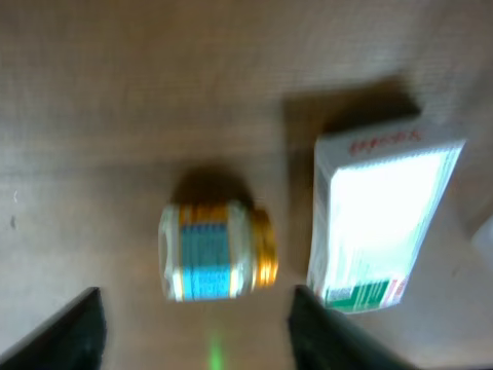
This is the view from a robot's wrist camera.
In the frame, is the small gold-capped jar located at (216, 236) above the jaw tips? Yes
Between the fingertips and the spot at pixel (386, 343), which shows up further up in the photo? The fingertips
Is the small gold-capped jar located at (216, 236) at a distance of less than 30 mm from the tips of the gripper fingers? No
